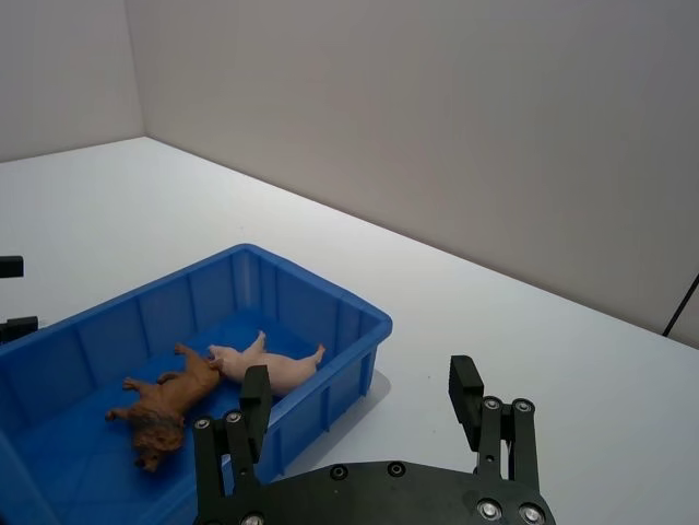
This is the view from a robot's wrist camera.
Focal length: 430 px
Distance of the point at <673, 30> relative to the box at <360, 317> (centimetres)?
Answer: 36.3 cm
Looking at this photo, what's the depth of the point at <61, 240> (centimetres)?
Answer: 54.9 cm
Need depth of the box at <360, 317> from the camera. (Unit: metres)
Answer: 0.352 m
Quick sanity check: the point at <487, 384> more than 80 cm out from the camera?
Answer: no
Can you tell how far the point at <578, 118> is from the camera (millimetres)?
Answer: 433 mm
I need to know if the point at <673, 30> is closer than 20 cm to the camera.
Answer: no
